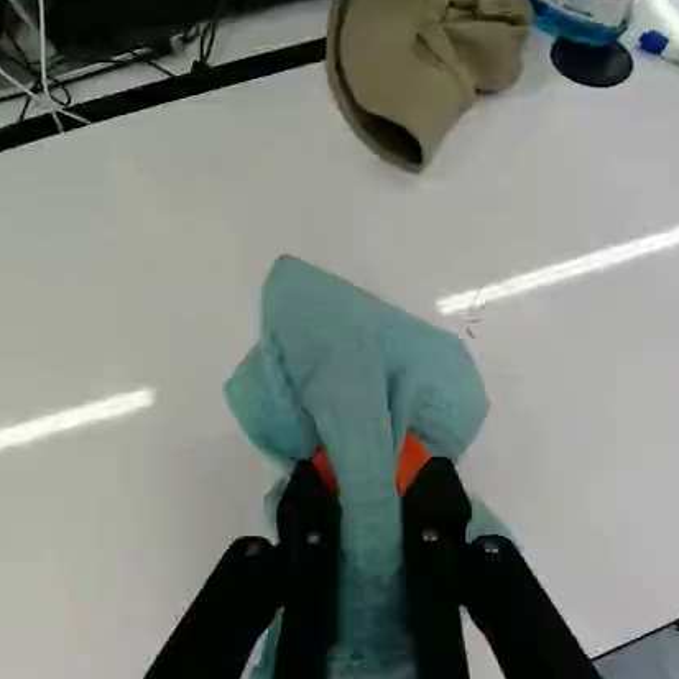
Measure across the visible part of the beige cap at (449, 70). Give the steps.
True size ~ 19.8 cm
Edges: (329, 70), (520, 70)
Size in the image = 520 - 329 = 191 px
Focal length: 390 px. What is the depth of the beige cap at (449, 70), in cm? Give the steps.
Distance from the camera = focal length * true size / size in the image = 390 * 19.8 / 191 = 40.4 cm
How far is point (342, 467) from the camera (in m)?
0.115
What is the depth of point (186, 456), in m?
0.303
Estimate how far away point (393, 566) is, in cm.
10.6
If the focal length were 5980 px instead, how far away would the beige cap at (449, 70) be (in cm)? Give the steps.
Distance from the camera = focal length * true size / size in the image = 5980 * 19.8 / 191 = 619.9 cm
